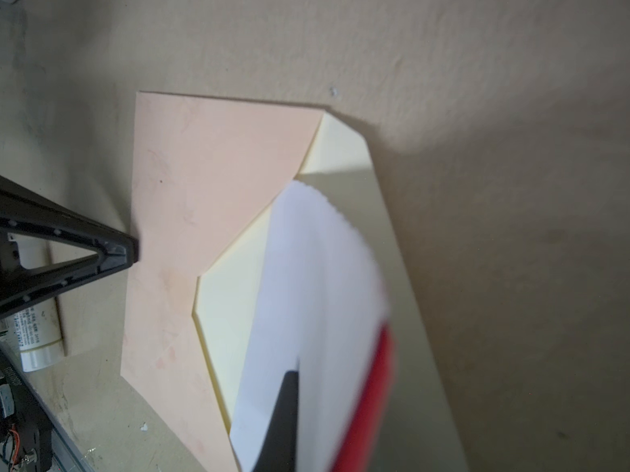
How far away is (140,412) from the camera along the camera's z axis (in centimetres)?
16.3

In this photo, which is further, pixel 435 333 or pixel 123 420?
pixel 123 420

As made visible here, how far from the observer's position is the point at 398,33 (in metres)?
0.074

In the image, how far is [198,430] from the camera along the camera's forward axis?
0.438ft

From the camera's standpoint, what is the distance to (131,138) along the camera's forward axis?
0.457 feet

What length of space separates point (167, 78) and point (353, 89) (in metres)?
0.092

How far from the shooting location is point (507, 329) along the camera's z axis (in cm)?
7.0

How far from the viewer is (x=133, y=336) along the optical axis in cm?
15.8

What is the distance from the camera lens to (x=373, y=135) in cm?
7.9

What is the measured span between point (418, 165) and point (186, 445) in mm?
167

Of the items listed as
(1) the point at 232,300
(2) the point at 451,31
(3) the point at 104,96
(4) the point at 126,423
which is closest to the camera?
(2) the point at 451,31

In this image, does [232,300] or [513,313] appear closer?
[513,313]

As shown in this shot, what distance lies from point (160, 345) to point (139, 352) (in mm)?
25

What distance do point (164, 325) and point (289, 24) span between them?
14.1cm

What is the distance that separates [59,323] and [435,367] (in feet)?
0.947

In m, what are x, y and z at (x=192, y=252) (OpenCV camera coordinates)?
(-0.056, 0.007, 0.122)

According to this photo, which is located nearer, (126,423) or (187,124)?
(187,124)

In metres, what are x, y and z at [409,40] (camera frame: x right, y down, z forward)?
(0.024, -0.048, 0.073)

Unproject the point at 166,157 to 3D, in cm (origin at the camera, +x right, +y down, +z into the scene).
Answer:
(-7.1, -3.5, 12.5)

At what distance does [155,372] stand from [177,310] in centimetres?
4.6

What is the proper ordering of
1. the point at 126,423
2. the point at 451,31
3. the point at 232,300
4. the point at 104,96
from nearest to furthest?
the point at 451,31 → the point at 232,300 → the point at 104,96 → the point at 126,423

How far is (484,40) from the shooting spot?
6.6 cm

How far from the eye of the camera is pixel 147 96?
0.128 m
